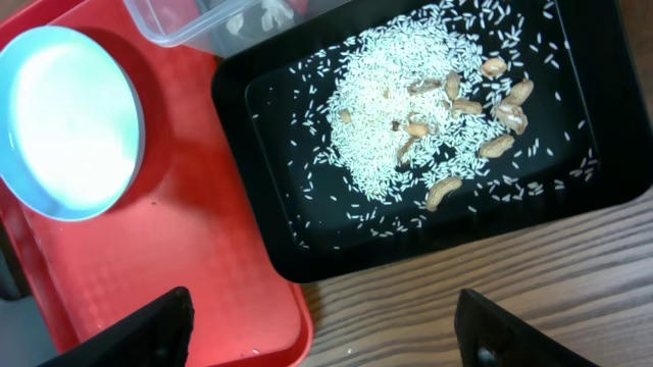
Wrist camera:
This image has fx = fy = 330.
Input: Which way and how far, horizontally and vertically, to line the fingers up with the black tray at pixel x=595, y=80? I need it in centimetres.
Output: right: 18.6, up: 4.2
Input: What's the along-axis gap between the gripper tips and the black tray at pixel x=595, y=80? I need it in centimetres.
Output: 16.4
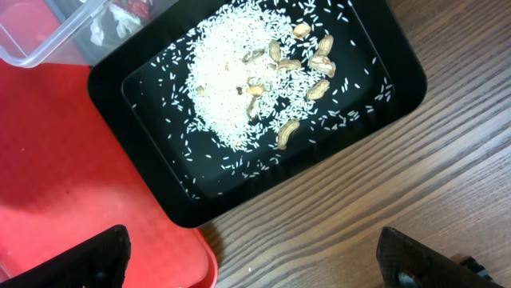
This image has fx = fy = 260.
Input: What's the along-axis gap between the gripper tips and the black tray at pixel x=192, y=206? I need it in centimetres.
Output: 16.4
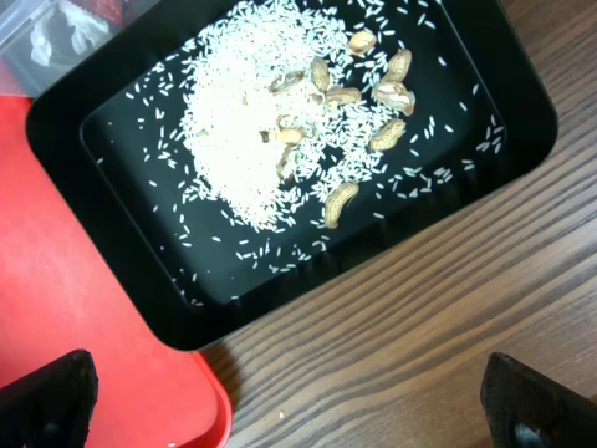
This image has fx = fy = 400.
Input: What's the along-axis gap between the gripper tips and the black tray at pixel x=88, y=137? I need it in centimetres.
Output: 21.0
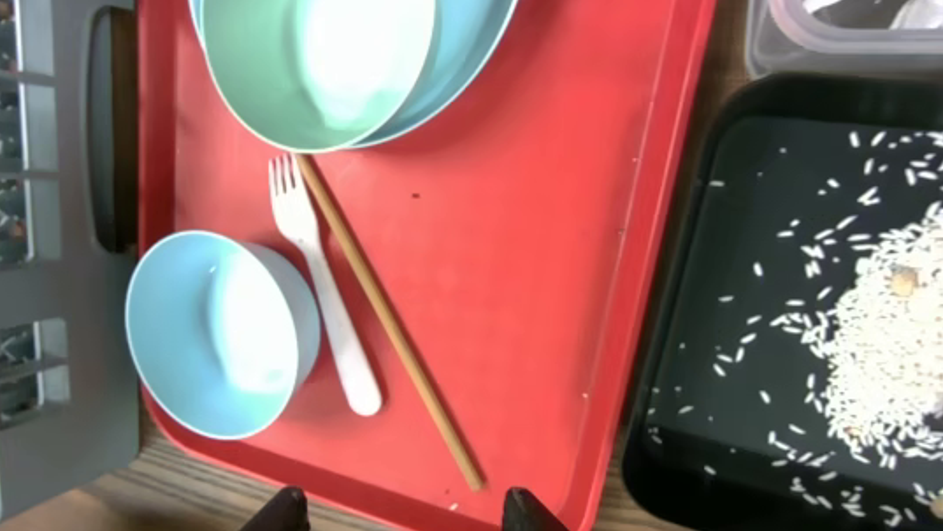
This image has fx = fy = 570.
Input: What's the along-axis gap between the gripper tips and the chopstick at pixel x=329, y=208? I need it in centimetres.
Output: 23.7
